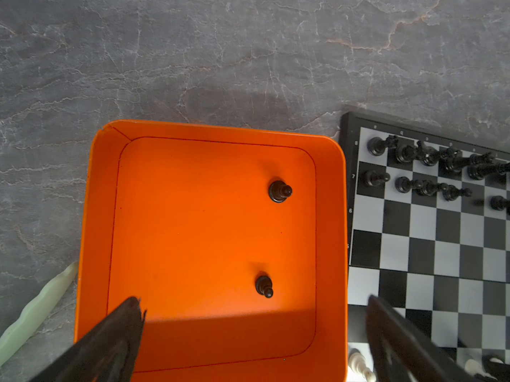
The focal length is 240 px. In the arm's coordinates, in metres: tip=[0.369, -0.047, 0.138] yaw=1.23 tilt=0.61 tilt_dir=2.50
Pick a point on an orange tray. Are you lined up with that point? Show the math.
Orange tray: at (186, 230)
Where the gripper would land if lowered vertically: (224, 248)
Gap right in the image ≈ -0.033 m
Gap up in the image ≈ 0.016 m
Image right, in the arm's axes = (cos(yaw), sin(yaw)) = (cos(1.23), sin(1.23)) = (0.334, 0.942)
Image up, in the arm's axes = (-sin(yaw), cos(yaw)) = (-0.942, 0.334)
Move = gap right × image right + gap up × image up = -0.033 × (0.334, 0.942) + 0.016 × (-0.942, 0.334) = (-0.026, -0.026) m
New position = tip + move = (0.369, -0.047) + (-0.026, -0.026) = (0.343, -0.073) m
Length of the move = √((-0.026)² + (-0.026)²) = 0.037 m
Lined up (within 0.02 m)? 0.037 ≥ 0.02, so no
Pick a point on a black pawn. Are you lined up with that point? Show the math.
Black pawn: at (373, 179)
Where the gripper would land if lowered vertically: (224, 248)
Gap right in the image ≈ 0.141 m
Gap up in the image ≈ 0.058 m
Image right, in the arm's axes = (cos(yaw), sin(yaw)) = (cos(1.23), sin(1.23)) = (0.334, 0.942)
Image up, in the arm's axes = (-sin(yaw), cos(yaw)) = (-0.942, 0.334)
Move = gap right × image right + gap up × image up = 0.141 × (0.334, 0.942) + 0.058 × (-0.942, 0.334) = (-0.008, 0.152) m
New position = tip + move = (0.369, -0.047) + (-0.008, 0.152) = (0.361, 0.105) m
Length of the move = √((-0.008)² + 0.152²) = 0.152 m
Lined up (within 0.02 m)? 0.152 ≥ 0.02, so no
